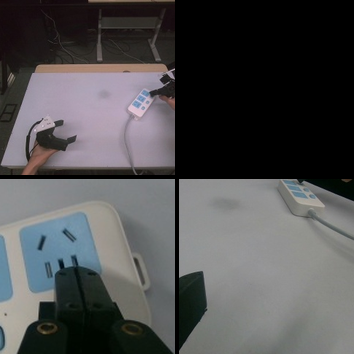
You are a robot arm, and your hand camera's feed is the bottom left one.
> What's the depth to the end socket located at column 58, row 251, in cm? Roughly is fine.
about 12 centimeters
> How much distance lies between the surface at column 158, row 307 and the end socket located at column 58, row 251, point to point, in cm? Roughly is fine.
about 6 centimeters
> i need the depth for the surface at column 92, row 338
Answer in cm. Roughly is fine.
about 8 centimeters
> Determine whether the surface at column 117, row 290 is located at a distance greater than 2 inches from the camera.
yes
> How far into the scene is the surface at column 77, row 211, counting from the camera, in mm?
about 124 millimeters
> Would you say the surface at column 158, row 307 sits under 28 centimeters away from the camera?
yes
